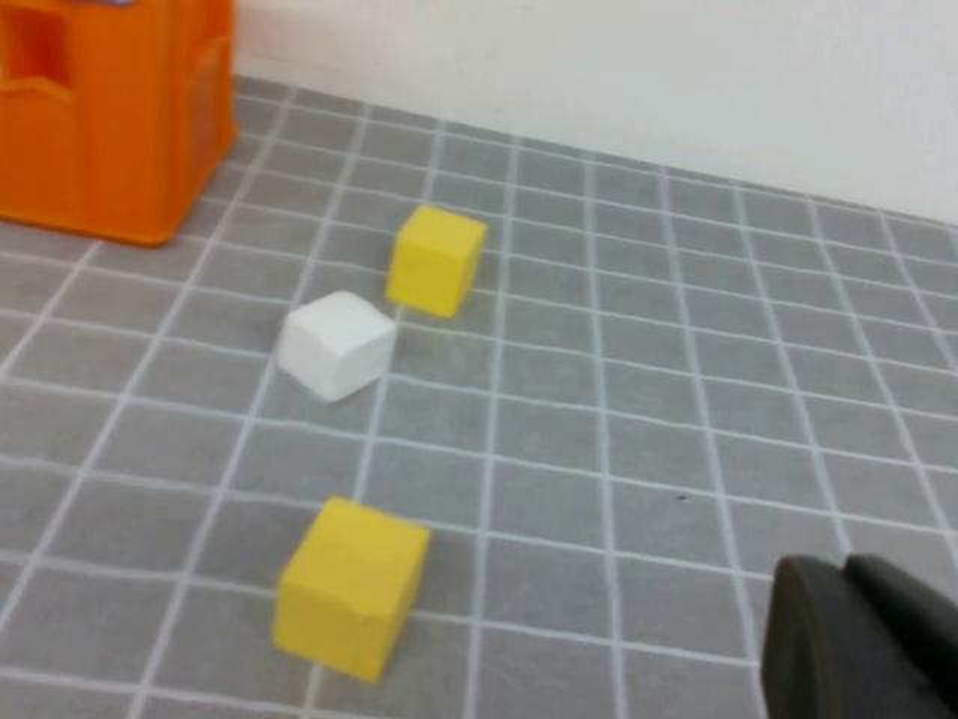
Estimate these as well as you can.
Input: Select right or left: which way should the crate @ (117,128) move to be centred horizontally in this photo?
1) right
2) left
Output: 1
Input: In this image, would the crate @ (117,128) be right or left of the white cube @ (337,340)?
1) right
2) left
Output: 2
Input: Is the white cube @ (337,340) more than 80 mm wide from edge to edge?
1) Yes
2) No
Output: 2
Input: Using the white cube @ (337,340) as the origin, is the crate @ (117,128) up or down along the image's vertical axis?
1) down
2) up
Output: 2
